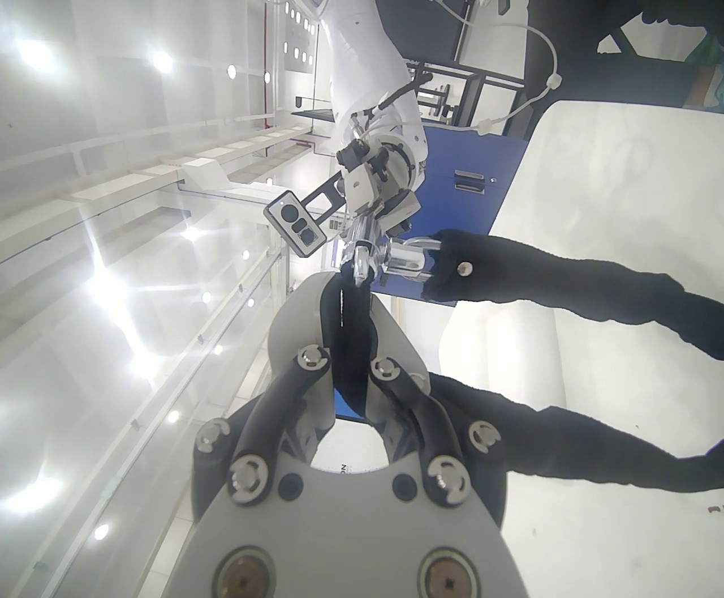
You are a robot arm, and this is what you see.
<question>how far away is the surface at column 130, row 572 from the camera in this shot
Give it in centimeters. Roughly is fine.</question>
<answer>321 centimeters</answer>
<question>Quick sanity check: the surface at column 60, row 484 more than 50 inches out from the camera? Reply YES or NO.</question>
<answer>YES</answer>
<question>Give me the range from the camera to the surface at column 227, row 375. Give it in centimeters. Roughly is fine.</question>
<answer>440 centimeters</answer>
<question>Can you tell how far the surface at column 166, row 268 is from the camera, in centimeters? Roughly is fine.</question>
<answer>316 centimeters</answer>
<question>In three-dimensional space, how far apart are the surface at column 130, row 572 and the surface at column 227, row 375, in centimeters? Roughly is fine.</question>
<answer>254 centimeters</answer>
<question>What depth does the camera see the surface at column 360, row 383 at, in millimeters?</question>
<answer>100 millimeters</answer>
